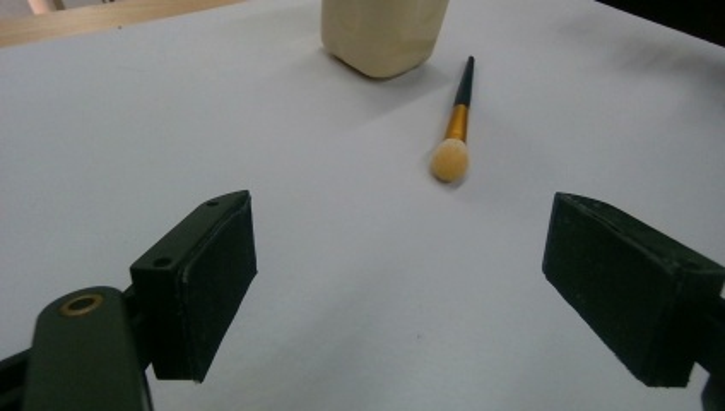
Prompt: Depth reading at the spot at (69, 369)? Answer in cm. Reply in plain English.
Response: The spot at (69, 369) sits 5.0 cm from the camera.

Prompt: Which of the spot at (209, 290) and the spot at (698, 81) is the camera farther from? Reply in plain English.
Response: Between the spot at (209, 290) and the spot at (698, 81), the greater distance from the camera belongs to the spot at (698, 81).

Prompt: Camera distance of the spot at (645, 290)? Answer in cm. Reply in plain English.
Response: The range from the camera to the spot at (645, 290) is 7.0 cm.

Prompt: Straight-line distance, the spot at (626, 353) to the spot at (640, 77)? Answer in cm. Reply in plain English.
Response: A string stretched from the spot at (626, 353) to the spot at (640, 77) would measure 43.4 cm.

Prompt: Where along the depth axis is the spot at (626, 353), counting from the camera? Answer in cm. Reply in plain English.
Response: From the viewpoint of this photo, the spot at (626, 353) is 7.5 cm away.

Prompt: Find the distance between the spot at (28, 76) and the camera. Answer in cm. Reply in plain English.
Response: The image puts the spot at (28, 76) at a depth of 24.9 cm.

Prompt: What is the distance between the camera and the spot at (640, 77)? Answer in cm. Reply in plain English.
Response: From the viewpoint of this photo, the spot at (640, 77) is 39.3 cm away.

